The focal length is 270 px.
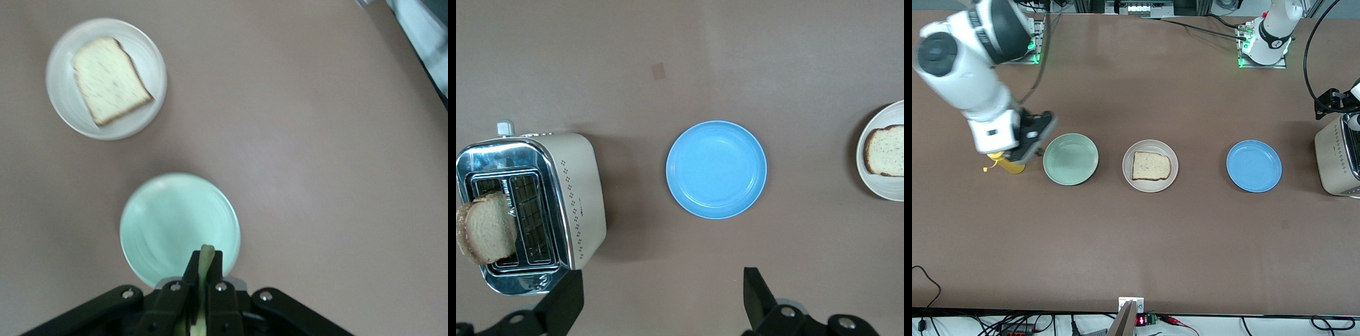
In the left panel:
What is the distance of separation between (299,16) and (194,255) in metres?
0.465

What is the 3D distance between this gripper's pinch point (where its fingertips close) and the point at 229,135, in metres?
0.328

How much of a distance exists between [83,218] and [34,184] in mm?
107

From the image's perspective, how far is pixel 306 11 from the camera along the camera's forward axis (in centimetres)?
46.4

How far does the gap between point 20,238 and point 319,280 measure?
1.753ft

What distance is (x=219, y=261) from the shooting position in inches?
5.70

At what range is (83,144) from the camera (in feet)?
1.557

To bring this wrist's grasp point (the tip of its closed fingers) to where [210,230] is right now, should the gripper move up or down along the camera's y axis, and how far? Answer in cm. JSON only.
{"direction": "down", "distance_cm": 4.5}

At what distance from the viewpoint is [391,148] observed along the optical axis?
464 millimetres

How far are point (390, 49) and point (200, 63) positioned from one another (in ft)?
1.081

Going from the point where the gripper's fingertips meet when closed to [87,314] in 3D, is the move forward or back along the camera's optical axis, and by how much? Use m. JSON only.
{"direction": "back", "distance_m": 0.065}

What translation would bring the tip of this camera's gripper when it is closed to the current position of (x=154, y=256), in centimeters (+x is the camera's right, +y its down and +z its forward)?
(-11.1, 9.1, 30.2)

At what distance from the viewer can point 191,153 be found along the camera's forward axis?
18.54 inches

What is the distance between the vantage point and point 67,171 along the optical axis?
47.6 cm

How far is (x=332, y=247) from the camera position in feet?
1.536

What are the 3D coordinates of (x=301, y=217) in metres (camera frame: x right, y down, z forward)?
(0.132, 0.084, 0.469)

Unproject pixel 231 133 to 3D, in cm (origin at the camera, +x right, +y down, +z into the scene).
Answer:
(1.1, -6.2, 47.0)

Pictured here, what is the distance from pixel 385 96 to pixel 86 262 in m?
0.599

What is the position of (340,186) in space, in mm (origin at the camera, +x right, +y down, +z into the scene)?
(199, 30, 467)

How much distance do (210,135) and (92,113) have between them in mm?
203

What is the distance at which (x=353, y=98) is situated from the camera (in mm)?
465

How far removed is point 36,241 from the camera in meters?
0.479
